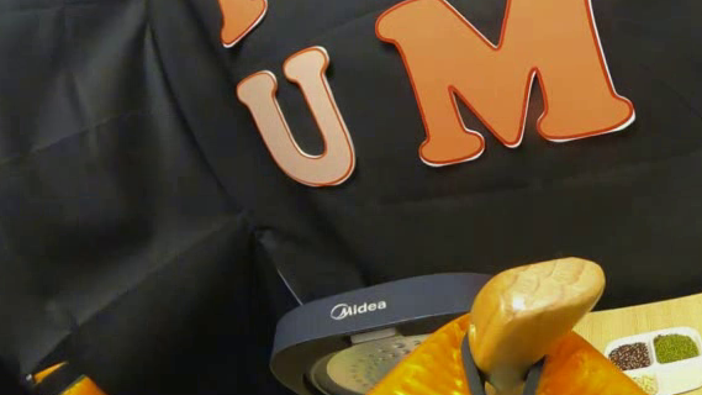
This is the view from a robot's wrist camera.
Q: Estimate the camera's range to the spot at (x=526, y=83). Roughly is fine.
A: about 53 cm
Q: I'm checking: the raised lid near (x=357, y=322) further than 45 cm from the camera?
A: no
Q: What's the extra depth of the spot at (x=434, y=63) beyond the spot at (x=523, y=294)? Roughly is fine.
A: about 50 cm
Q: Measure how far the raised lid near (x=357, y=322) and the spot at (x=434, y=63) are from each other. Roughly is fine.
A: about 51 cm
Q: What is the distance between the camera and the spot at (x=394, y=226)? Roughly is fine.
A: about 82 cm
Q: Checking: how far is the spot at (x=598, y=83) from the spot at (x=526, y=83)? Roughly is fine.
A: about 11 cm
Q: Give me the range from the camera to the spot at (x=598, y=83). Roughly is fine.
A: about 47 cm
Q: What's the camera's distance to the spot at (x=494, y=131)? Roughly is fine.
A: about 60 cm
